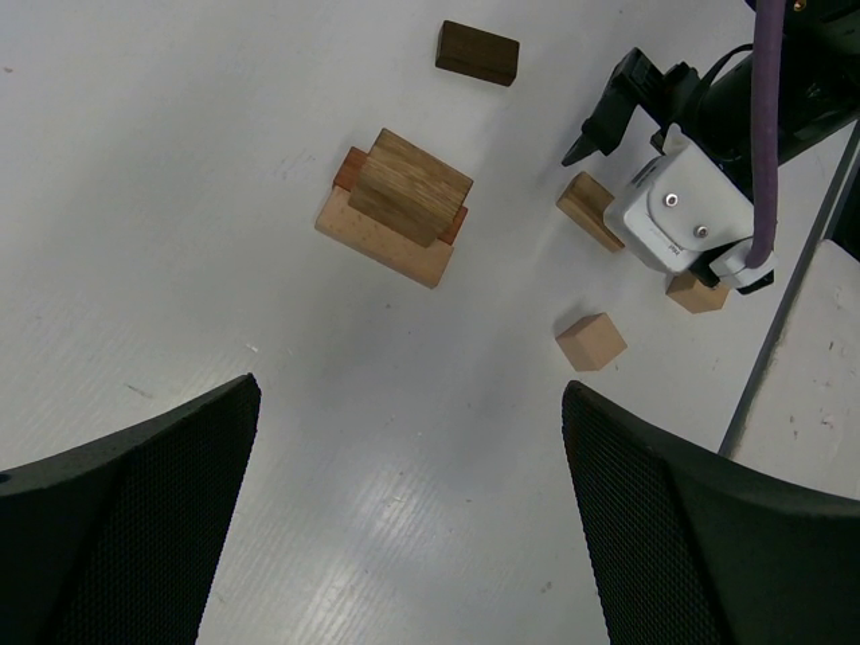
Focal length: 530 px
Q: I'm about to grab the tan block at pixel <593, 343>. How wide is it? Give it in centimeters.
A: 4 cm
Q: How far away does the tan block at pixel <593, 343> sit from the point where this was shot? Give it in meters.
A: 0.36 m
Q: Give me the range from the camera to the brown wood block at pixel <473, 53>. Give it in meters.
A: 0.38 m
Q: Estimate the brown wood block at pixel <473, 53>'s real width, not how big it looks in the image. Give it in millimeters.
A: 33 mm
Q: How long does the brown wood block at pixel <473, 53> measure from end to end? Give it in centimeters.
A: 6 cm
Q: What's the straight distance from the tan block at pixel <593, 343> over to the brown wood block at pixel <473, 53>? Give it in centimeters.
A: 23 cm
